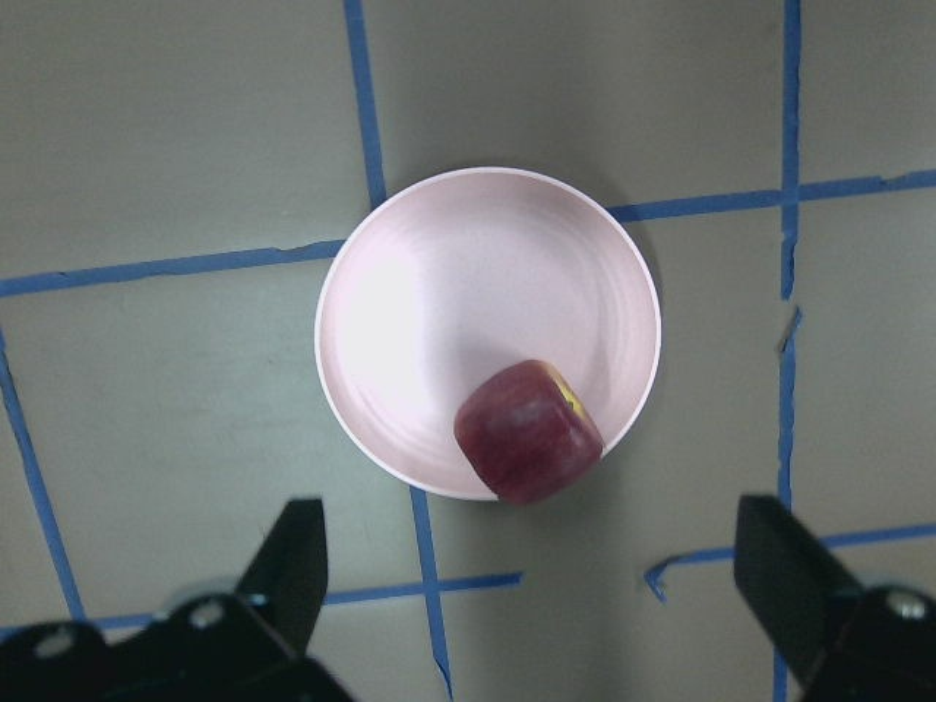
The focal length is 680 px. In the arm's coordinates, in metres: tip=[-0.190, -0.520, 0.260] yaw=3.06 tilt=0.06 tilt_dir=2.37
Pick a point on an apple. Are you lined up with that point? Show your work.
Apple: pixel (527, 432)
Spot straight below the gripper: (488, 309)
Error right in the image ≈ 0.017 m
Error up in the image ≈ -0.051 m
Image right, in the arm's axes = (cos(yaw), sin(yaw)) = (cos(3.06), sin(3.06)) = (-0.997, 0.082)
Image up, in the arm's axes = (-sin(yaw), cos(yaw)) = (-0.082, -0.997)
Move = error right * image right + error up * image up = 0.017 * (-0.997, 0.082) + (-0.051) * (-0.082, -0.997) = (-0.013, 0.052) m
Goal = tip + move = (-0.190, -0.520) + (-0.013, 0.052) = (-0.203, -0.468) m
Distance to move = sqrt((-0.013)^2 + 0.052^2) = 0.054 m
Lined up (within 0.02 m)? 0.054 >= 0.02, so no
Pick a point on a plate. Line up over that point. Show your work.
Plate: pixel (438, 322)
Spot straight below the gripper: (488, 309)
Error right in the image ≈ -0.030 m
Error up in the image ≈ -0.008 m
Image right, in the arm's axes = (cos(yaw), sin(yaw)) = (cos(3.06), sin(3.06)) = (-0.997, 0.082)
Image up, in the arm's axes = (-sin(yaw), cos(yaw)) = (-0.082, -0.997)
Move = error right * image right + error up * image up = -0.030 * (-0.997, 0.082) + (-0.008) * (-0.082, -0.997) = (0.031, 0.006) m
Goal = tip + move = (-0.190, -0.520) + (0.031, 0.006) = (-0.159, -0.514) m
Distance to move = sqrt(0.031^2 + 0.006^2) = 0.032 m
Lined up before moving (within 0.02 m)? 0.032 >= 0.02, so no
